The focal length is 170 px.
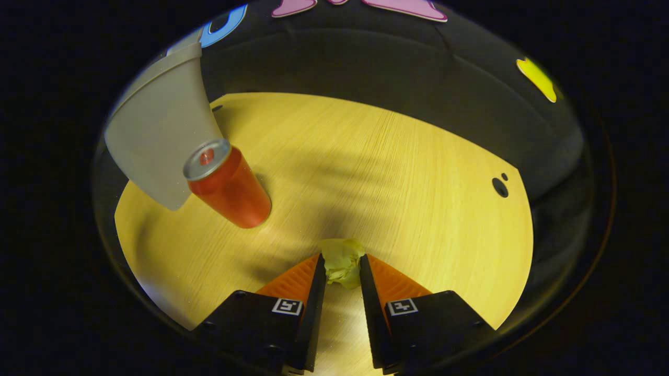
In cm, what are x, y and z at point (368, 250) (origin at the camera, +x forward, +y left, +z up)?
(18.2, -3.7, -7.6)

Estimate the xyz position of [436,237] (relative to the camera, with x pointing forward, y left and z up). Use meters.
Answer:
(0.190, -0.134, -0.068)

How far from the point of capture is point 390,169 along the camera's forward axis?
9.77 inches

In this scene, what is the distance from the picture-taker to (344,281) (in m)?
0.124

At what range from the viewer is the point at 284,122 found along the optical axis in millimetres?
317

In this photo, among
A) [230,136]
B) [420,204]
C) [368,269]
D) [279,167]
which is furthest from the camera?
[230,136]

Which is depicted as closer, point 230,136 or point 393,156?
point 393,156

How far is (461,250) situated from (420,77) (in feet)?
1.196

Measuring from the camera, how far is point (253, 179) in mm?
152

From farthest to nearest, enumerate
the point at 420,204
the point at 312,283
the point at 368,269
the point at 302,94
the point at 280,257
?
the point at 302,94, the point at 420,204, the point at 280,257, the point at 368,269, the point at 312,283

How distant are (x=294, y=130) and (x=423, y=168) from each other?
252 millimetres

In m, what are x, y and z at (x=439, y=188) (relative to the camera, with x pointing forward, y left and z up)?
(0.232, -0.163, 0.008)

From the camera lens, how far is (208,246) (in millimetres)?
172

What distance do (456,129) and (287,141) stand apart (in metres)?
0.394

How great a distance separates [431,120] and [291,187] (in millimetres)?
366

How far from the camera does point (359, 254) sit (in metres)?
0.141

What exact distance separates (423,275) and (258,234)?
215 mm

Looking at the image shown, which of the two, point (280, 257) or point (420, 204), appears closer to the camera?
point (280, 257)

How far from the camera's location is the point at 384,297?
7.6 cm

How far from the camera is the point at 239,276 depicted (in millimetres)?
155

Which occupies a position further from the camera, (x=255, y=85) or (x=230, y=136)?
(x=255, y=85)

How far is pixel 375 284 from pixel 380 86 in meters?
0.405

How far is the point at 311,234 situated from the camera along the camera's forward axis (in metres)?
0.192
